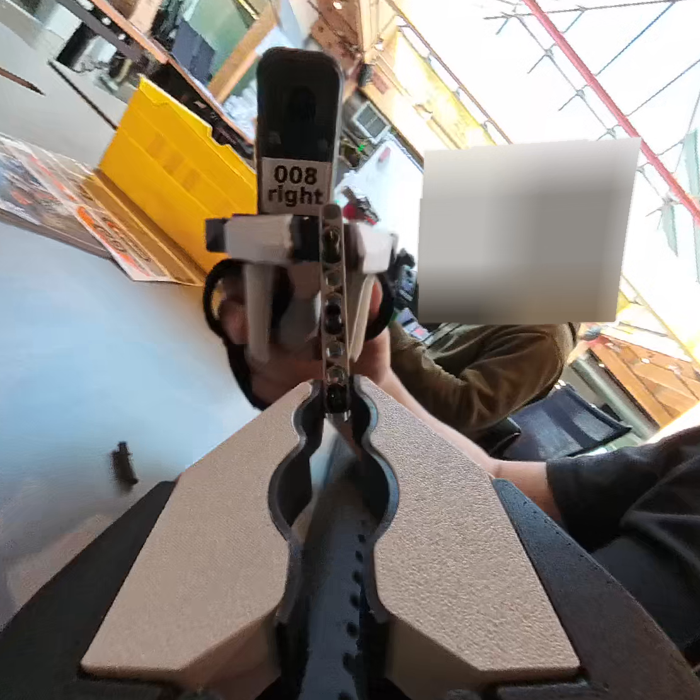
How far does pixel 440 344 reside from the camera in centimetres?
130.9

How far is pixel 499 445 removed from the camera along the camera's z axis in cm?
129.0

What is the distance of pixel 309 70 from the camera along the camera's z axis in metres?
0.28

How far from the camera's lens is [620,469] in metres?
0.40

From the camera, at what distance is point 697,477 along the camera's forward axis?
35.7 cm

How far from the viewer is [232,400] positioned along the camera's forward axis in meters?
0.38

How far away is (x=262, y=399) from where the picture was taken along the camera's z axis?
0.27 metres
